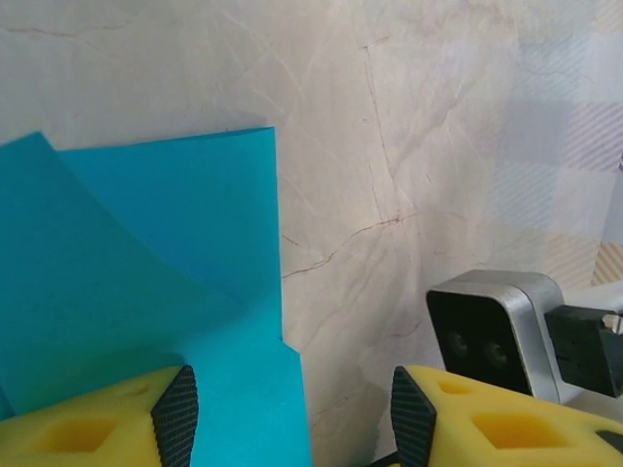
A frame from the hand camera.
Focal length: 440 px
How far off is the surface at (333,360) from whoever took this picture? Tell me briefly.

141 mm or so.

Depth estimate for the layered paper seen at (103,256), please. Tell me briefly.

Roughly 73 mm.

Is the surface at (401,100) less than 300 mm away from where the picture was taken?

yes

